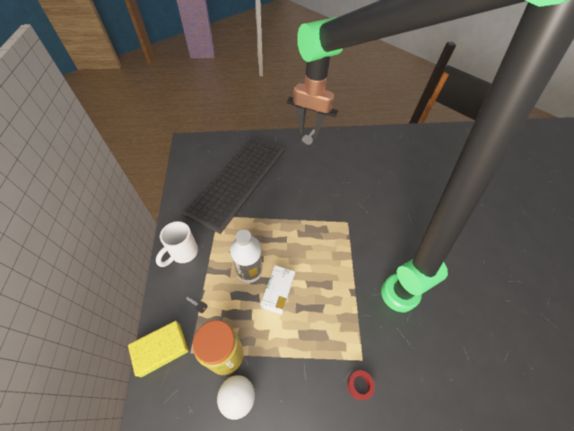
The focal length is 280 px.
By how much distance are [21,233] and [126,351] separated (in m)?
0.616

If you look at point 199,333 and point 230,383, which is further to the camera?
point 230,383

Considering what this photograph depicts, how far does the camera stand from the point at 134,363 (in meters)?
0.540

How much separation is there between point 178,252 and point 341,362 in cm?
42.6

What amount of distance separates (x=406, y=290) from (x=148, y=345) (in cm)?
53.3

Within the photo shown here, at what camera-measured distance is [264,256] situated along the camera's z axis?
2.333 ft

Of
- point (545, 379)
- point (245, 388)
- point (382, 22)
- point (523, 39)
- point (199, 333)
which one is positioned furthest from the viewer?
point (545, 379)

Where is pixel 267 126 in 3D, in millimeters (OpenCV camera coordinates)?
(-165, -765, 2435)

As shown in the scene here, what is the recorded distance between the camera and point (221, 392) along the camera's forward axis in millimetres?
498

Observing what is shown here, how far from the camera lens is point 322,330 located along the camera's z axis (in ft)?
2.021

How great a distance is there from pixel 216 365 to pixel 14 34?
2.792 feet

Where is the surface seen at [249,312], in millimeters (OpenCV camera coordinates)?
(-83, 217, 632)

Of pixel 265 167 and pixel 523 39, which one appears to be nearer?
pixel 523 39

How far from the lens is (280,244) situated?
2.400 ft

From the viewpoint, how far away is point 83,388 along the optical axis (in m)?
0.781

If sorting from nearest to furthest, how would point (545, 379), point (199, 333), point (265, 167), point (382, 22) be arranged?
point (382, 22) → point (199, 333) → point (545, 379) → point (265, 167)

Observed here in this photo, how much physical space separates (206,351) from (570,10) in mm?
575

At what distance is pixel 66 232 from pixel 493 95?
3.085 ft

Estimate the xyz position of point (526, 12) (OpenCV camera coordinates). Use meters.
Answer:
(0.219, -0.186, 0.260)

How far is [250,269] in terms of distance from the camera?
61.3 cm

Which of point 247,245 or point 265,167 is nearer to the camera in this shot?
point 247,245

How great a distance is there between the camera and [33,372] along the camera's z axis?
62.0 centimetres

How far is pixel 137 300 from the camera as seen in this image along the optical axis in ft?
3.742
